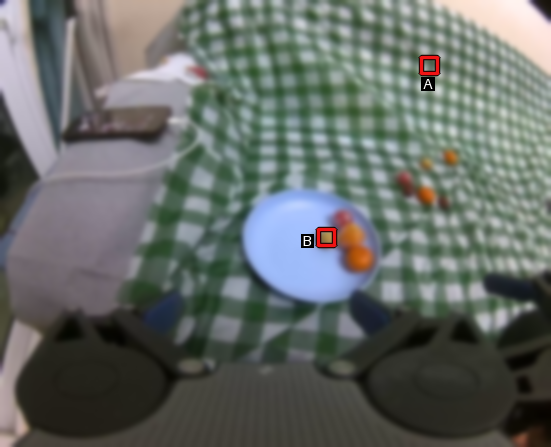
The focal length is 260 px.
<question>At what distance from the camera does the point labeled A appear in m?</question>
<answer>0.521</answer>
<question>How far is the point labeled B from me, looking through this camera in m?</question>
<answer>0.364</answer>
